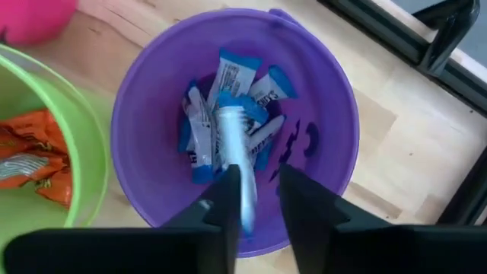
**If the robot visits the purple cup near <315, 145> first and then the green cup near <36, 90>, which way does it travel between them, left or right?**
left

**If you cut out the green cup near <36, 90> and the purple cup near <315, 145> and pasted them in a row keeping their left-to-right order, which would be leftmost, the green cup near <36, 90> or the purple cup near <315, 145>?**
the green cup

**If a depth cutoff kept only the closer of the green cup near <36, 90> and the purple cup near <315, 145>, would the green cup near <36, 90> be cut out?**
no

**A scan reads the image's pixels row by row starting from the top. Which does it reach first, the purple cup near <315, 145> or the green cup near <36, 90>?**
the green cup

